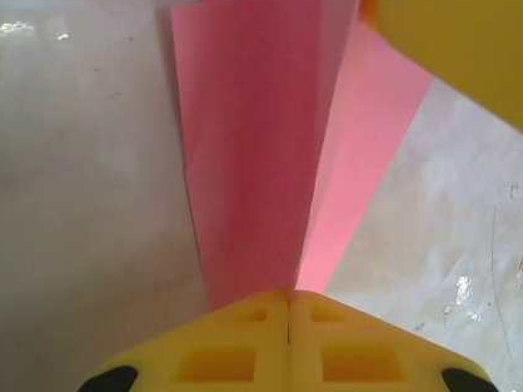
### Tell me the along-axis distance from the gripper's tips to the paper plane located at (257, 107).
1.8 centimeters

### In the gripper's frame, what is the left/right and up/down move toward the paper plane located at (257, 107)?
0.6 centimeters to the left and 3.5 centimeters up

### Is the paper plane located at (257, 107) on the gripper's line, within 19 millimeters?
no

